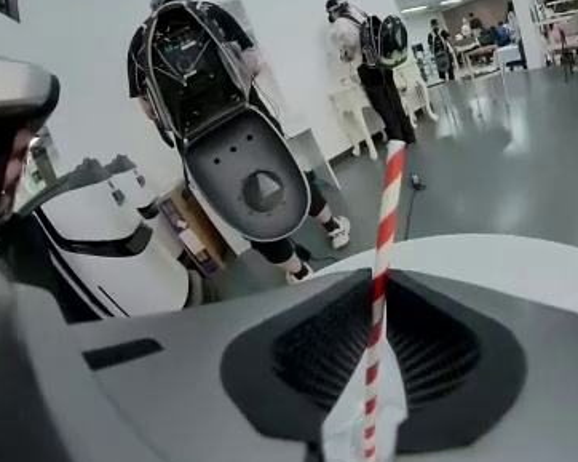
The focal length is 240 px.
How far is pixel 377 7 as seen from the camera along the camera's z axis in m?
1.902

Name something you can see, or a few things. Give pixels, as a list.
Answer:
- red-and-white striped paper straw [379, 285]

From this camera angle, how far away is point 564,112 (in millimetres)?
957

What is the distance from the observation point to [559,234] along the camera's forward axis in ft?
2.040

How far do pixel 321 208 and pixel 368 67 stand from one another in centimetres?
135.5

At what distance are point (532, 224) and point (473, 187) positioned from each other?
1.594 feet

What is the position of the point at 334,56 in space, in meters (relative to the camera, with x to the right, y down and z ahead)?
(0.362, -1.775, 2.055)

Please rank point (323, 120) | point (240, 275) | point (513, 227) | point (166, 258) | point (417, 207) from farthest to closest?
point (323, 120), point (240, 275), point (166, 258), point (417, 207), point (513, 227)

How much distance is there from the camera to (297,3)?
68.99 inches

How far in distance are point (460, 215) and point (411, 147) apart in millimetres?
1234

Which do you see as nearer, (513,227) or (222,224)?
(513,227)

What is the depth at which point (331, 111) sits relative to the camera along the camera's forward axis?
2283 millimetres

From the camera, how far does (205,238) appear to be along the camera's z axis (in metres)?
1.994

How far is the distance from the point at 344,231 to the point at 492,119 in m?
1.885

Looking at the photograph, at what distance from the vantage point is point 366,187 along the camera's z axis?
1.899 m

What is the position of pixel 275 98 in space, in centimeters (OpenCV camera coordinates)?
(-18.0, -114.2, 198.4)

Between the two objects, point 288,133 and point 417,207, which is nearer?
point 417,207

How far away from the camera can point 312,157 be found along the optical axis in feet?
7.305
